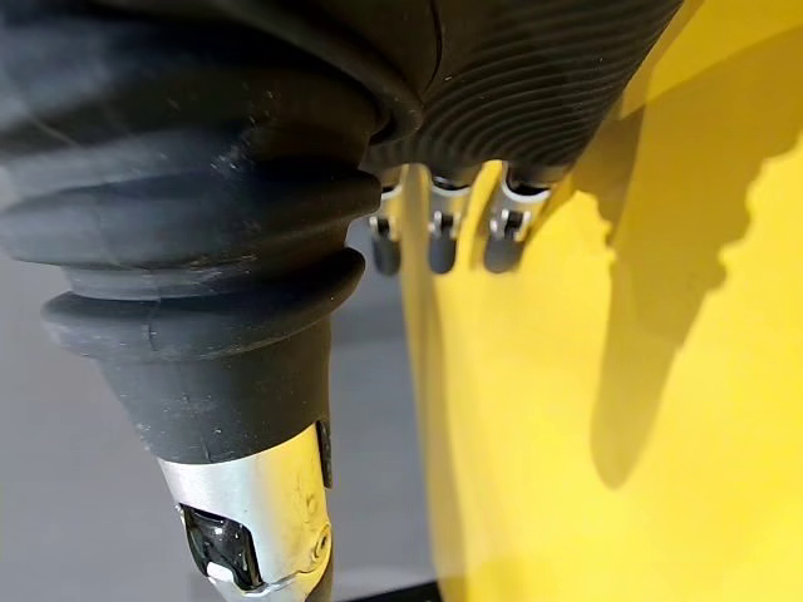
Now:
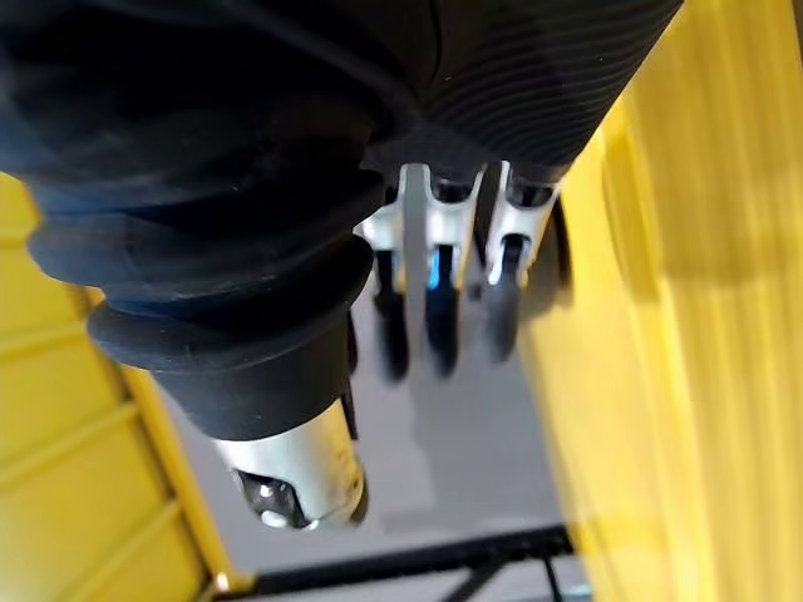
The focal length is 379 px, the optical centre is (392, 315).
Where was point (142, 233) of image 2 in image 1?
on the gripper
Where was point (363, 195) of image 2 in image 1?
on the gripper
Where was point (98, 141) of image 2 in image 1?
on the gripper
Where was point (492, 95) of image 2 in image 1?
on the gripper
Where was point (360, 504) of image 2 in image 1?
on the gripper
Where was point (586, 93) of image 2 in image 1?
on the gripper
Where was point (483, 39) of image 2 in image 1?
on the gripper
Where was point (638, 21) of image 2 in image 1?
on the gripper
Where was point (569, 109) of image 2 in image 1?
on the gripper
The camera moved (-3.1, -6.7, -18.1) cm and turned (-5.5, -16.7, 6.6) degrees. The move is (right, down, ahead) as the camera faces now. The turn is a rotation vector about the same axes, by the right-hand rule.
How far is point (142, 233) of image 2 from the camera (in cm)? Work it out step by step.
In image 1: it moves with the camera, so can't triangulate
Estimated depth ≈ 4.9 cm
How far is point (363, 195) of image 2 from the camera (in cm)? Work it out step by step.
In image 1: it moves with the camera, so can't triangulate
Estimated depth ≈ 6.2 cm
